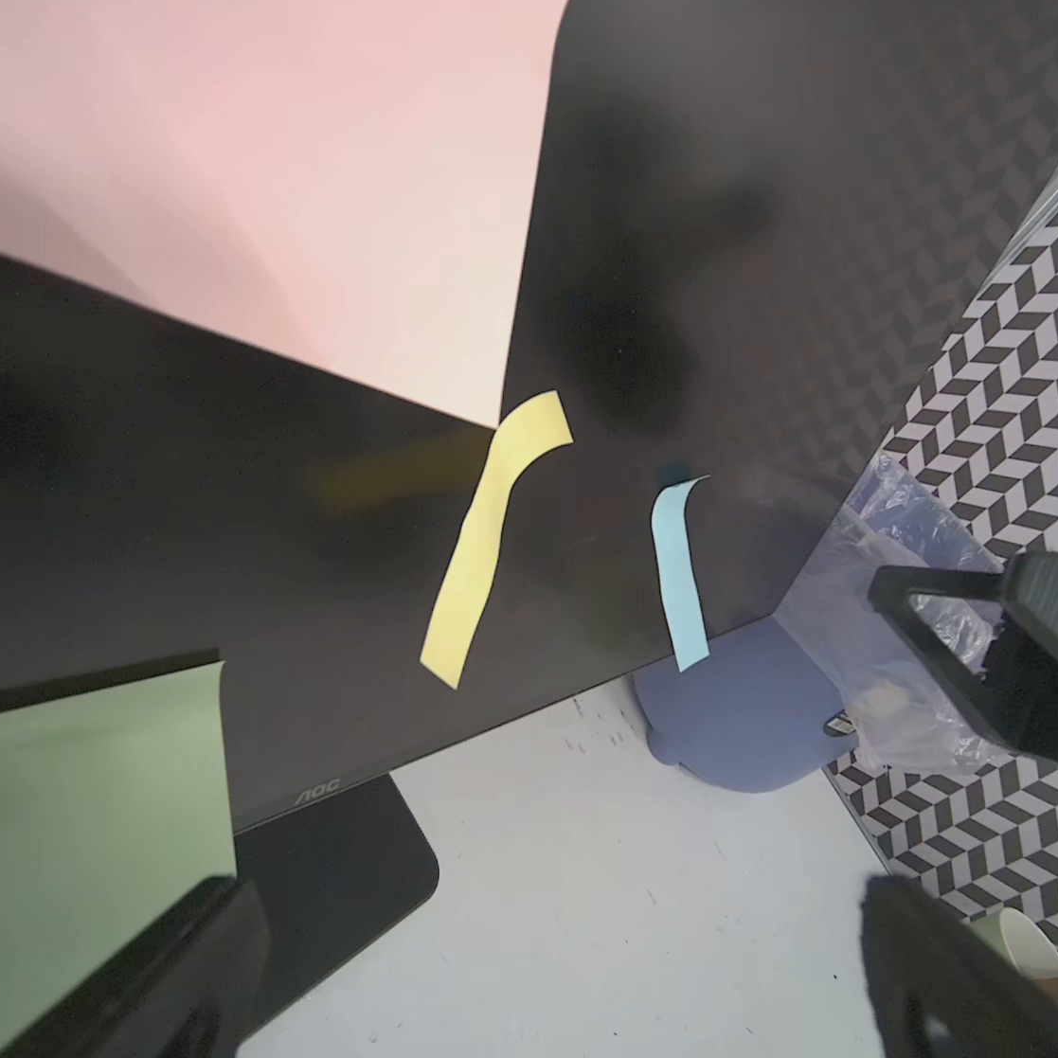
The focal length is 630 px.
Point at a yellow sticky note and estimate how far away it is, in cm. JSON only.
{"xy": [536, 428], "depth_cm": 17.3}
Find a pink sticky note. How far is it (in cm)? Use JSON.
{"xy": [226, 116], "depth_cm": 8.6}
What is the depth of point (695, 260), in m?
0.171
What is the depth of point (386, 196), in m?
0.105
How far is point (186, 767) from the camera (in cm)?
15.5
